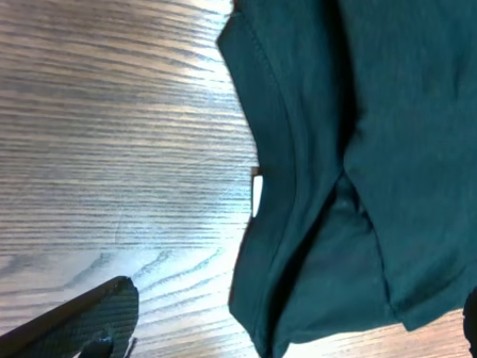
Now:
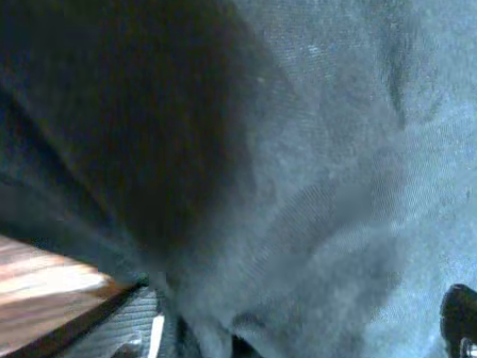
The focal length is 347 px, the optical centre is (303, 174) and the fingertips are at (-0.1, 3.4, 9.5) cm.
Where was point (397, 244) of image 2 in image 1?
[440, 166]
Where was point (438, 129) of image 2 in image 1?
[474, 106]
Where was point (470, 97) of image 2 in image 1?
out of view
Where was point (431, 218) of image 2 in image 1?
[460, 159]
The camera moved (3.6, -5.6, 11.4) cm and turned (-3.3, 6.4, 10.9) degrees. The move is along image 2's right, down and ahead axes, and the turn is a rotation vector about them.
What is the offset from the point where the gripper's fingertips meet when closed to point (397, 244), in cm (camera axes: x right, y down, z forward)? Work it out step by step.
Match in image 1: (440, 166)
Lens distortion: small
Without the rotation = (440, 166) rotated by (3.3, -6.4, -10.9) degrees = (392, 125)
Disparity in y = 125 - 244 = -119 px
Pixels from centre = 125 - 174 = -49 px
Depth = (focal length · move down - pixels from centre · move ahead) / disparity = (347 · (-5.6) - (-49) · 11.4) / (-119) = (-1943.2 - (-558.6)) / (-119) = -1384.6 / (-119) = 11.6 cm
Right of the camera = (x - centre x) · depth / focal length = (397 - 303) · 11.6 / 347 = 3.1 cm
Down from the camera = (y - centre y) · depth / focal length = (244 - 174) · 11.6 / 347 = 2.3 cm
Offset = (right, down, depth) - fingertips = (3.1, 2.3, 11.6) - (-0.1, 3.4, 9.5) = (3.2, -1.1, 2.1) cm
Would the fingertips close on that exact spot? no
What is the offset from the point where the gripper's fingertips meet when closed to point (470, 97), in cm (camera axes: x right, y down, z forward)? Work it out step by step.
Match in image 1: out of view, so can't triangulate
Depth ≈ 11.3 cm
Right of the camera = (x - centre x) · depth / focal length = (470 - 303) · 11.3 / 347 = 5.4 cm
Down from the camera = (y - centre y) · depth / focal length = (97 - 174) · 11.3 / 347 = -2.5 cm
Offset = (right, down, depth) - fingertips = (5.4, -2.5, 11.3) - (-0.1, 3.4, 9.5) = (5.5, -5.9, 1.8) cm
Would the fingertips close on that exact spot? no
